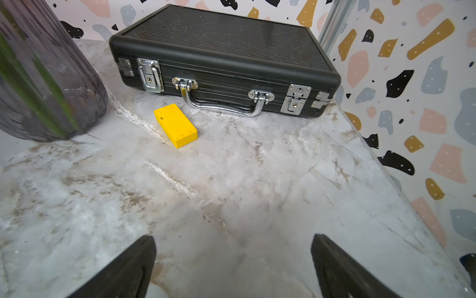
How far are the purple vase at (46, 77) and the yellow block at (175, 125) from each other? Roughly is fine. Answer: About 11 centimetres.
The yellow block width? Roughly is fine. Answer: Looks like 3 centimetres.
